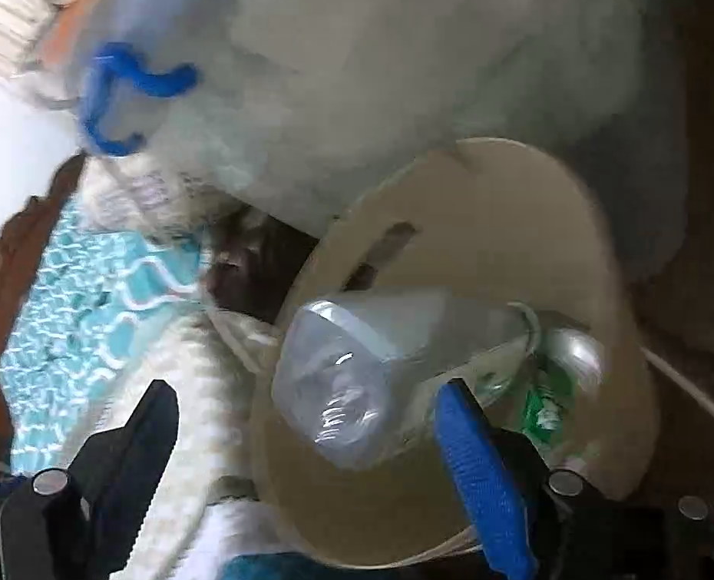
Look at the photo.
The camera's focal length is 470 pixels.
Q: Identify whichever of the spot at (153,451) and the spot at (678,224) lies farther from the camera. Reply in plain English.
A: The spot at (678,224) is further.
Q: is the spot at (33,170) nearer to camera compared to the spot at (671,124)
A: No
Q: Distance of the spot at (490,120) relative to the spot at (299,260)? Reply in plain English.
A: Looks like 387 millimeters.
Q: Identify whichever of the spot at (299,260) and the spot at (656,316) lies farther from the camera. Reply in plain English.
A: That would be the spot at (299,260).
